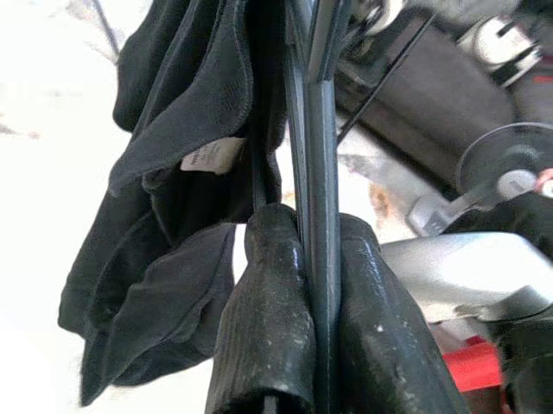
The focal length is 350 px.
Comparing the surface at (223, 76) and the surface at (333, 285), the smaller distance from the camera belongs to the surface at (333, 285).
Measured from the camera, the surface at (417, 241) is 33.5 cm away.
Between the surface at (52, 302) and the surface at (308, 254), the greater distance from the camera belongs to the surface at (52, 302).
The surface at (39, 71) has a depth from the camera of 102.1 cm.
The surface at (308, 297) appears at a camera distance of 6.3 cm.
